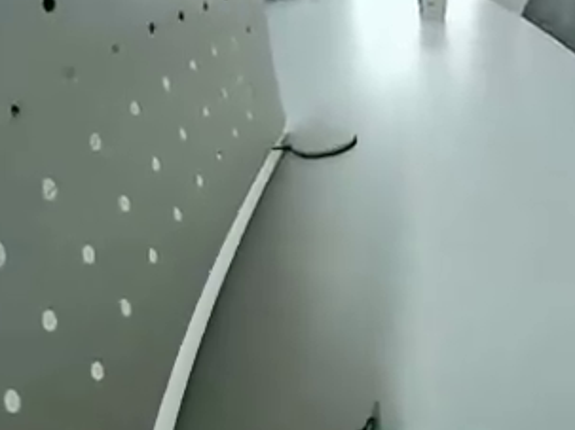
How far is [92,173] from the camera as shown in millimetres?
123

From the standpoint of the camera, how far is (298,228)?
0.228 metres

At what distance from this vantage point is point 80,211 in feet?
0.386

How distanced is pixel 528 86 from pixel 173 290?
392 millimetres

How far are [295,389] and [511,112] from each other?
0.297 metres

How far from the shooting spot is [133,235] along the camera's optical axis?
0.472ft

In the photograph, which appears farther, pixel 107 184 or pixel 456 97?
pixel 456 97

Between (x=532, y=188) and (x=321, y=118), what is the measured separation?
19.0 cm

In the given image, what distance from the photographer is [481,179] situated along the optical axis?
23.1 centimetres

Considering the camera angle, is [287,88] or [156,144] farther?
[287,88]

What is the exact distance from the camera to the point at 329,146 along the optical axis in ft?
0.978

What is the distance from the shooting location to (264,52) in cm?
27.3

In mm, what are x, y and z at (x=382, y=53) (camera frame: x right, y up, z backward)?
(113, 224, -509)

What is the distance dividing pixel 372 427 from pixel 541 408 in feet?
0.213

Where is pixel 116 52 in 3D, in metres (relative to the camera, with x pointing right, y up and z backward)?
(-0.065, 0.062, -0.130)

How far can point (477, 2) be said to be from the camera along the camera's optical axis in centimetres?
95.2

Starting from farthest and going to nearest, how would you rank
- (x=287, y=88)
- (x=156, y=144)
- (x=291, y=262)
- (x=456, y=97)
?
(x=287, y=88), (x=456, y=97), (x=291, y=262), (x=156, y=144)

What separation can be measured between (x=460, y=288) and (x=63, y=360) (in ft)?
0.526

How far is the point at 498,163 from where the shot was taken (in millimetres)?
243

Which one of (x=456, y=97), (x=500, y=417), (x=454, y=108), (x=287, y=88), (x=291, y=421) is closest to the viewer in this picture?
(x=500, y=417)

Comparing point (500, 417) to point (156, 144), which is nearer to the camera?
point (500, 417)

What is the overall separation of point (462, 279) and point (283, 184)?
138 mm

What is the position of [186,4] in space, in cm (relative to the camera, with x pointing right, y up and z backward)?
(-5.4, 10.2, -17.1)
